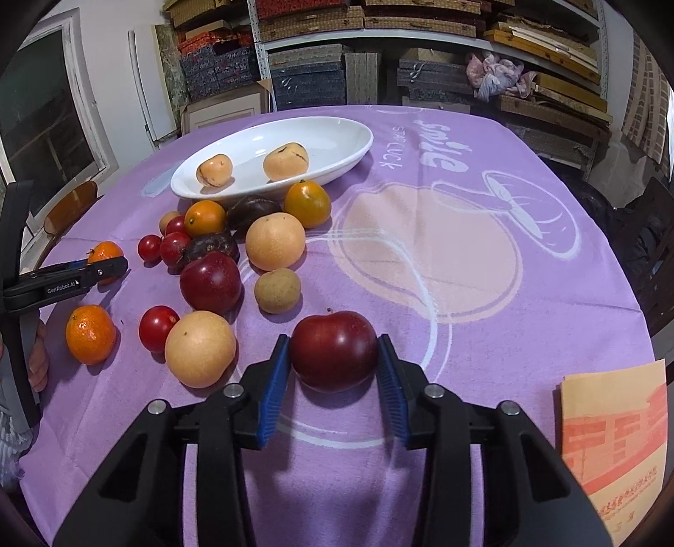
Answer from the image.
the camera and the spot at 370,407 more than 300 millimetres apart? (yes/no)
No.

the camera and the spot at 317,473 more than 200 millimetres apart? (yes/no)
No.

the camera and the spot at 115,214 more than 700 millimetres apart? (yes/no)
No.

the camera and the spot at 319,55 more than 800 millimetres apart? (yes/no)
Yes.

